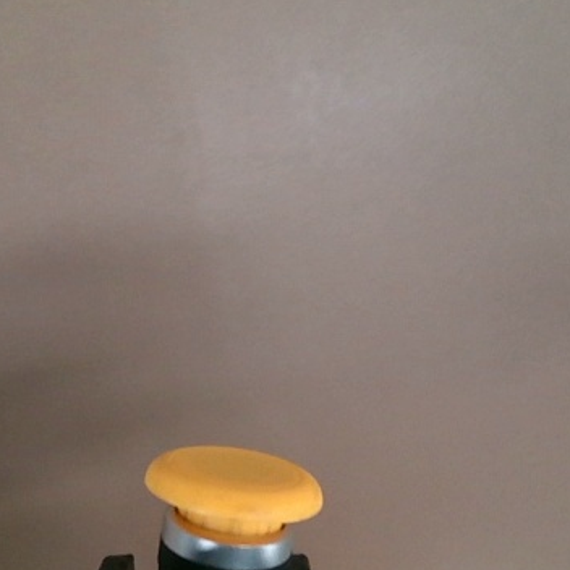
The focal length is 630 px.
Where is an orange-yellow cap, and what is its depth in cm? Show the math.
Pixel: (237, 493)
Edge pixels: (148, 469), (316, 511)
Apparent span = √((316 - 148)² + (511 - 469)²) = 173 px
Actual span ≈ 3.9 cm
Depth = focal length × actual span / apparent span = 630 × 3.9 / 173 = 14.2 cm
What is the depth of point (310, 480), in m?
0.149
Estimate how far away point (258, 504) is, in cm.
13.5
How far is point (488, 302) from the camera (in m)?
0.450
